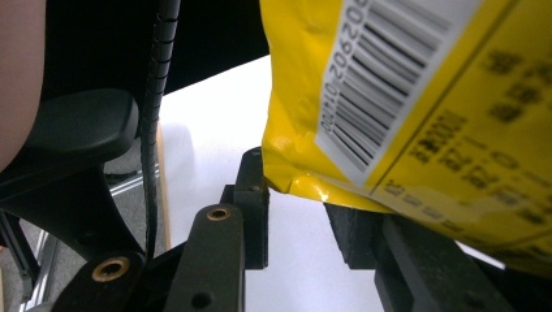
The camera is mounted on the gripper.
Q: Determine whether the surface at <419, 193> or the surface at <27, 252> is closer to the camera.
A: The surface at <419, 193>.
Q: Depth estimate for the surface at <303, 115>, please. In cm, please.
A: 6.8 cm.
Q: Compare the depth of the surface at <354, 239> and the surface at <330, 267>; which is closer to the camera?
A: The surface at <354, 239>.
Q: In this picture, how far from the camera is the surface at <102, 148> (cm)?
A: 21.4 cm.
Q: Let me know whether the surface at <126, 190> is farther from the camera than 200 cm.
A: No.
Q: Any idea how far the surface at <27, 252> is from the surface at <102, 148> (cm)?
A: 119.9 cm.
